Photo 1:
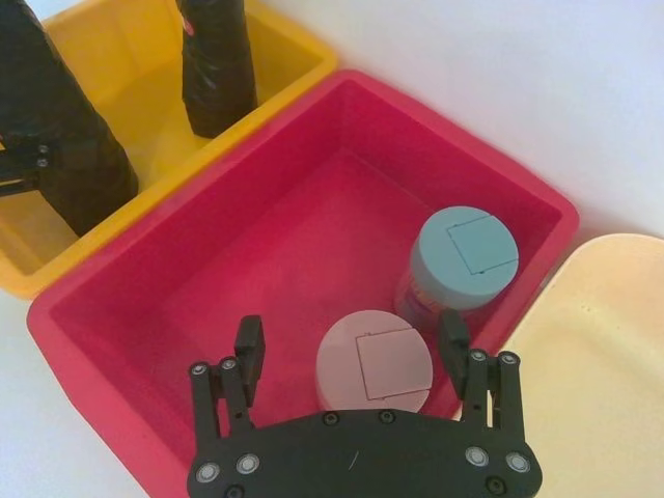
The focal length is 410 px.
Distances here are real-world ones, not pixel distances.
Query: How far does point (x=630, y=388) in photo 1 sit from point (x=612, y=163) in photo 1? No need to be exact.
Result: approx. 14 centimeters
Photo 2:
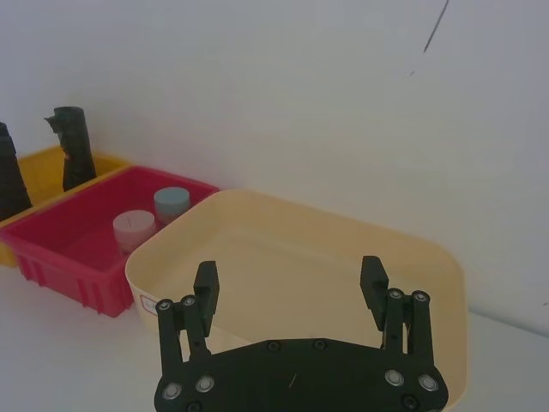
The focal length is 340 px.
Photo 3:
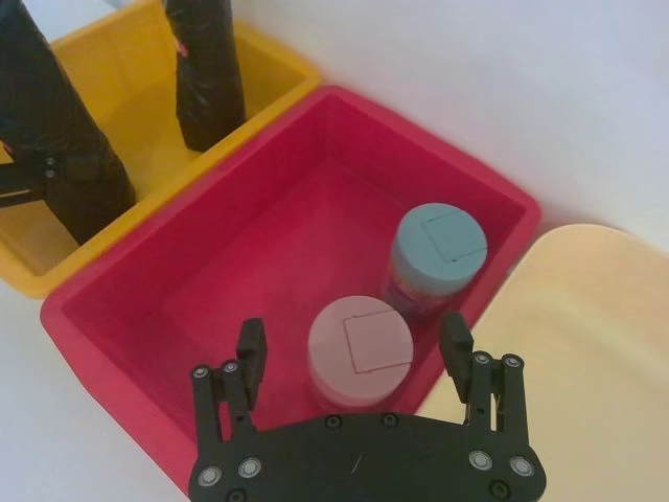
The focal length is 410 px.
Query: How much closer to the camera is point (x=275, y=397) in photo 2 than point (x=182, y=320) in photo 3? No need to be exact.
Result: 18 centimeters
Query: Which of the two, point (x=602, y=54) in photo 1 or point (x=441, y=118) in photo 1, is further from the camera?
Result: point (x=441, y=118) in photo 1
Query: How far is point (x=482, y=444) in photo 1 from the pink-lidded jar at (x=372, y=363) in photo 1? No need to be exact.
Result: approx. 7 centimeters
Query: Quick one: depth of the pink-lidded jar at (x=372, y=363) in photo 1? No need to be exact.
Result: approx. 17 centimeters
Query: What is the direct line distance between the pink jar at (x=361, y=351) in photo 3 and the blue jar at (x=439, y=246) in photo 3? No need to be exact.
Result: approx. 7 centimeters
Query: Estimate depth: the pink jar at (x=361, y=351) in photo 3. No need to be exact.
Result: approx. 19 centimeters
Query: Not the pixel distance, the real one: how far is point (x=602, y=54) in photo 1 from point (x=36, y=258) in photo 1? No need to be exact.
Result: approx. 34 centimeters
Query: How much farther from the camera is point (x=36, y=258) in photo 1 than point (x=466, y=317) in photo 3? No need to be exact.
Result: 5 centimeters
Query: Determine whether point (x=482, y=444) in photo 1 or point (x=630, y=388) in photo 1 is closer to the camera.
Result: point (x=482, y=444) in photo 1
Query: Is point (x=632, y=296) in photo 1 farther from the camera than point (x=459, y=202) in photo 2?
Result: no
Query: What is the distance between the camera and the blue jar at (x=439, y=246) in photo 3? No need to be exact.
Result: approx. 22 centimeters
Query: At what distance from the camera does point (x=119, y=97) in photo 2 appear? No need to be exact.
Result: approx. 56 centimeters
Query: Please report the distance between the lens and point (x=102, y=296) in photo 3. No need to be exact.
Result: approx. 23 centimeters
